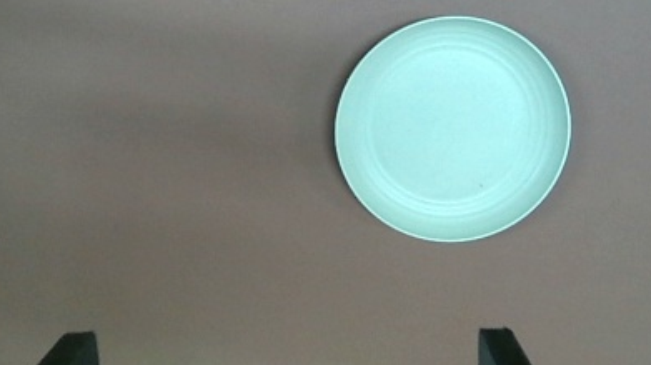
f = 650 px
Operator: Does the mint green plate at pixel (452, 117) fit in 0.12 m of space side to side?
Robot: nope
